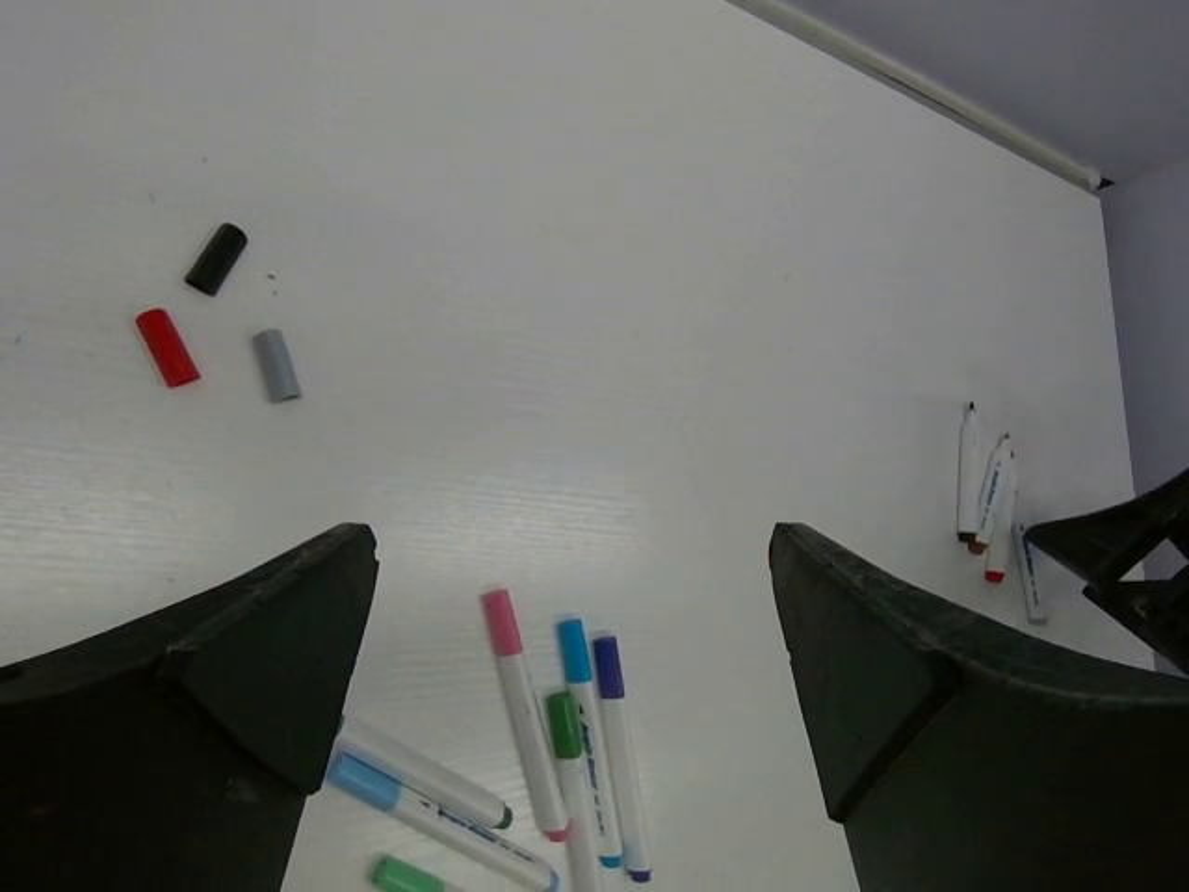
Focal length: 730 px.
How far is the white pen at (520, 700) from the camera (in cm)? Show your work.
True size ≈ 12.2 cm
Edges: (493, 591), (556, 840)
Apparent size = √((556 - 493)² + (840 - 591)²) = 257 px
Distance from the camera = focal length · true size / apparent size = 730 · 12.2 / 257 = 34.7 cm
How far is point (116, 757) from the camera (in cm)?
7.1
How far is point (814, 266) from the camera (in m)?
0.50
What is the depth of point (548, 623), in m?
0.36
